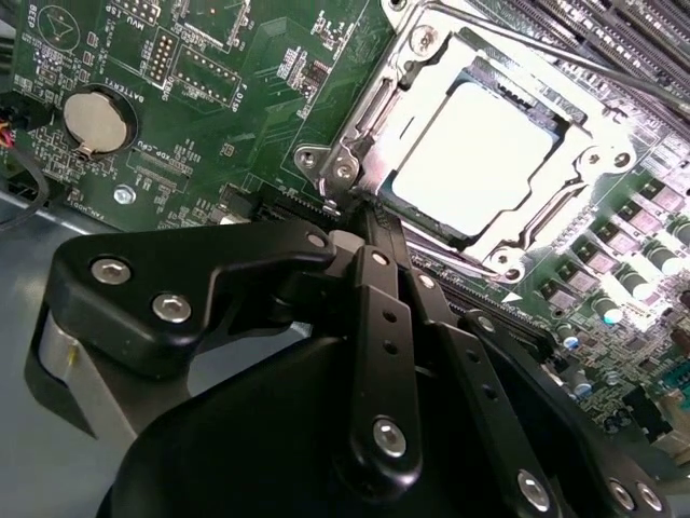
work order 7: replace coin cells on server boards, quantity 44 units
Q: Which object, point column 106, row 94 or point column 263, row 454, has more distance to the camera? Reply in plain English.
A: Point column 106, row 94.
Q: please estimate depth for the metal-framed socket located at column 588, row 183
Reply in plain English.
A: I'd say 149 millimeters.
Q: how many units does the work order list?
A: the work order lists 44 units.
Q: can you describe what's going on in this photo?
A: a black robotic hand with silver screws is reaching over a green circuit board. the board has a processor in a metal-framed socket, a round coin battery and lots of small components. bright light is reflecting off the top of the processor.
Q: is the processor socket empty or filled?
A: filled, there's a chip in it
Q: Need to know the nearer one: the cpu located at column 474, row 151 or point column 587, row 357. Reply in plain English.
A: It's the cpu located at column 474, row 151.
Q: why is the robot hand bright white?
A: it's not white, it's black
